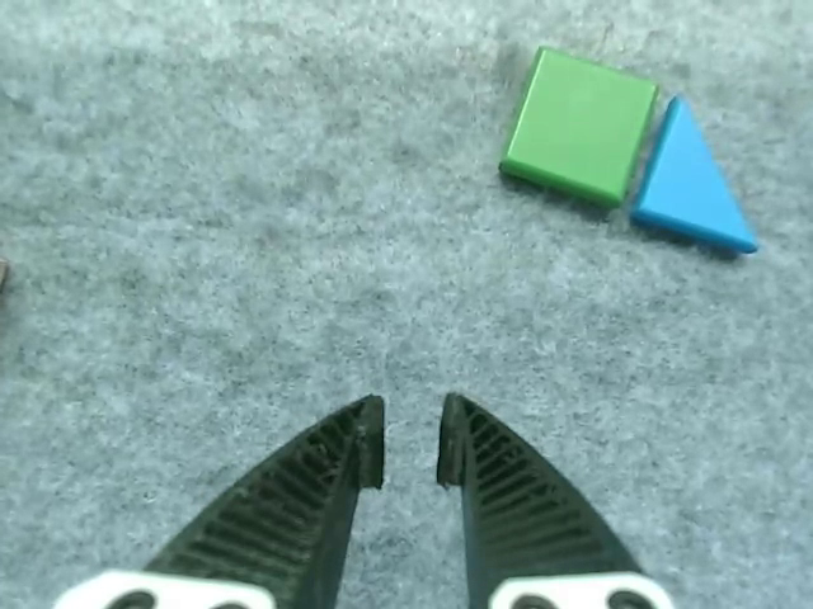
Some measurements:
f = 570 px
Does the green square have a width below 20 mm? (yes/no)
no

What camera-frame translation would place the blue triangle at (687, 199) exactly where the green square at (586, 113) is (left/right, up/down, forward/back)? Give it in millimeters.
29 left, 24 up and 1 back

